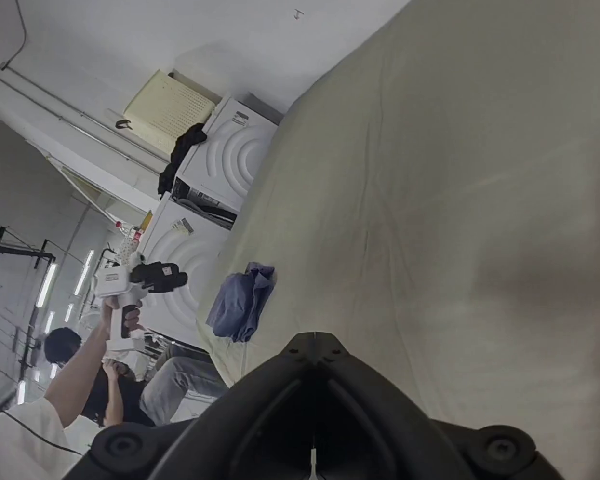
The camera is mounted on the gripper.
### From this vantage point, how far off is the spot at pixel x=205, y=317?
approx. 87.9 cm

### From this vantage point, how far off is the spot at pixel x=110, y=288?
approx. 50.5 cm

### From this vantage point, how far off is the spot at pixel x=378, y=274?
approx. 28.4 cm

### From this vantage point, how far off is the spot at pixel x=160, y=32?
approx. 110.9 cm

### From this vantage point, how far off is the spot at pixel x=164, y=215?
approx. 111.4 cm

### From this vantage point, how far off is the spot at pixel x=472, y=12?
approx. 28.7 cm

